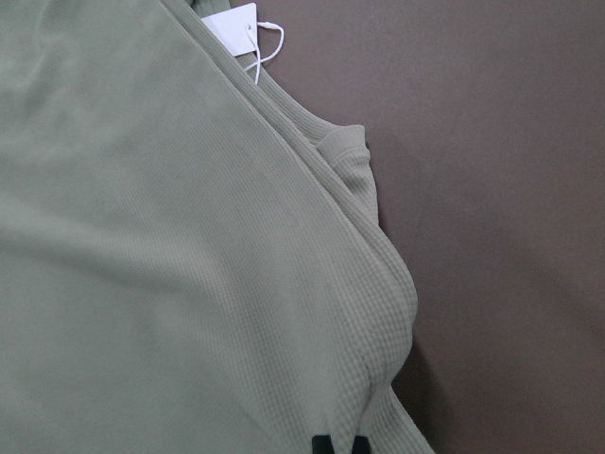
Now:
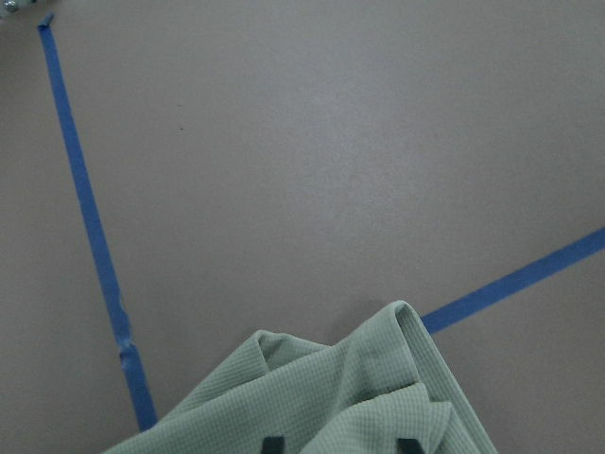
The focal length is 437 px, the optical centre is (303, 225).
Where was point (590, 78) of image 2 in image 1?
out of view
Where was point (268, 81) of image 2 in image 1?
out of view
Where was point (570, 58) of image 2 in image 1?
out of view
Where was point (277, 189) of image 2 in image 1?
out of view
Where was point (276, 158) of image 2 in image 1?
out of view
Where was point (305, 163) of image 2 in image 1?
out of view
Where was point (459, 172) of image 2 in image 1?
out of view
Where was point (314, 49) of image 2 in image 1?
out of view
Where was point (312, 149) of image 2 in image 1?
out of view
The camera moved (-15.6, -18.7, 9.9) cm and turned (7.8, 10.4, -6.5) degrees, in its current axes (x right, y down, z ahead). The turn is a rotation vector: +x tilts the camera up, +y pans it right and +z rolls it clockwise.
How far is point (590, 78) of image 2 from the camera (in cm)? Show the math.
Same point in image 1: out of view, so can't triangulate
Depth: about 27.9 cm
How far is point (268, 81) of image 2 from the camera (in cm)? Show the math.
Same point in image 1: out of view, so can't triangulate
Depth: about 30.8 cm
